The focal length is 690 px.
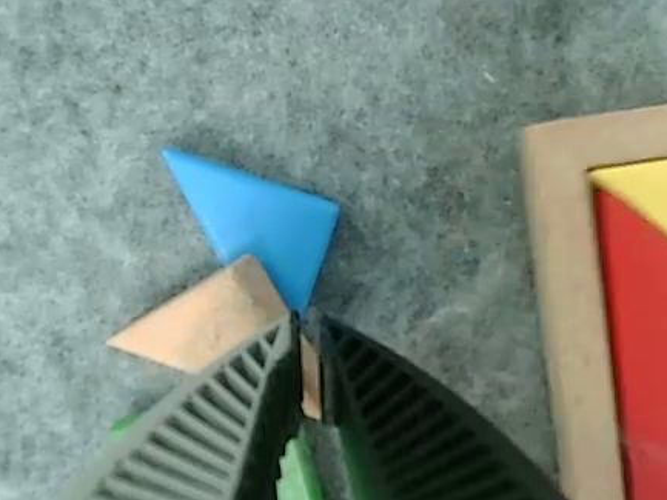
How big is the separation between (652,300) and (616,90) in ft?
0.140

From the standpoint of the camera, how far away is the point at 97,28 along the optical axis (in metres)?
0.138

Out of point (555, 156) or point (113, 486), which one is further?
point (555, 156)

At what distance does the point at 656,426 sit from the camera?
13.2cm

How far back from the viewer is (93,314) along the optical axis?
0.468 ft

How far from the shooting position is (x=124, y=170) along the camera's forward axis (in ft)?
0.458

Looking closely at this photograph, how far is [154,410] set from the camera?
9.9 cm

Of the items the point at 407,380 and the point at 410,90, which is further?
the point at 410,90

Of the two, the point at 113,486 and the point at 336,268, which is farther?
the point at 336,268

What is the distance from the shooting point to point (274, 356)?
4.38 inches

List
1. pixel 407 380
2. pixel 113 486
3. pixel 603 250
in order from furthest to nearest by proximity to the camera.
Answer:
pixel 603 250 → pixel 407 380 → pixel 113 486

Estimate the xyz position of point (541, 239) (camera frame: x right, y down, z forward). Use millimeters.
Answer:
(40, -2, 132)

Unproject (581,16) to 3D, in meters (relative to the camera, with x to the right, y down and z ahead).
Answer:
(0.049, -0.046, 0.135)

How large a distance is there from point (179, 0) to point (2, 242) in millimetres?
59

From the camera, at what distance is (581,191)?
13.1 cm

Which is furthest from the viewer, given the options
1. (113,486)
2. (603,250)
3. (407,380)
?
(603,250)

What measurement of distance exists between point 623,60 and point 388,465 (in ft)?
0.310

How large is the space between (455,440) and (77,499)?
4.8cm

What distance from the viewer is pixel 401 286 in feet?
0.463

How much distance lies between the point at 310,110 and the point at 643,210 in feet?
0.220

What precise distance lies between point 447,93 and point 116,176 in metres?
0.067

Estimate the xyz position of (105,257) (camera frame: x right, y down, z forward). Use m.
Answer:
(-0.045, 0.002, 0.141)

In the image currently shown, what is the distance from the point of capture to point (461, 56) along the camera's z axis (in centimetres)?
13.7
